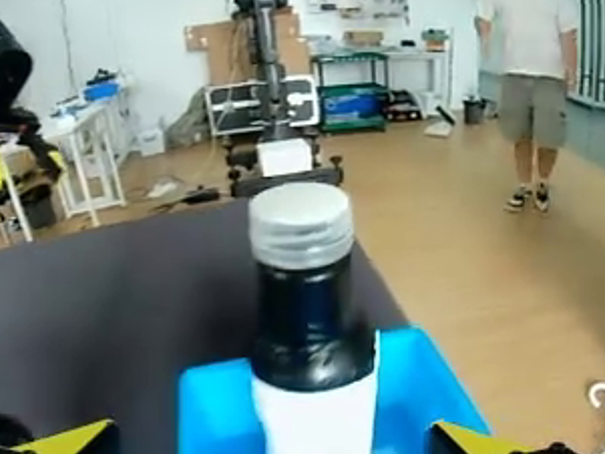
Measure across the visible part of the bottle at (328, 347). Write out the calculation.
Real size ~ 5.4 cm
Edges: (253, 349), (374, 347)
Apparent size = sqrt((374 - 253)**2 + (349 - 347)**2) = 121 px
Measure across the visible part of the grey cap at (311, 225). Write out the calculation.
Real size ~ 3.8 cm
Edges: (250, 225), (352, 225)
Apparent size = 352 - 250 = 102 px
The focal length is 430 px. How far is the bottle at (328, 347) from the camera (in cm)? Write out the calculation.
Depth = focal length * real size / apparent size = 430 * 5.4 / 121 = 19.2 cm
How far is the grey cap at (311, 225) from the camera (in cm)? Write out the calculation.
Depth = focal length * real size / apparent size = 430 * 3.8 / 102 = 16.0 cm
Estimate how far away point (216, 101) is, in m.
3.294
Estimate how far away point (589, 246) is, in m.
1.849
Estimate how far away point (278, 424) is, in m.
0.201
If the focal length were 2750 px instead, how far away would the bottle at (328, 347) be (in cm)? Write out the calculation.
Depth = focal length * real size / apparent size = 2750 * 5.4 / 121 = 122.7 cm
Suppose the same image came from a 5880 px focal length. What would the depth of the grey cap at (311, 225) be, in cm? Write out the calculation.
Depth = focal length * real size / apparent size = 5880 * 3.8 / 102 = 219.1 cm
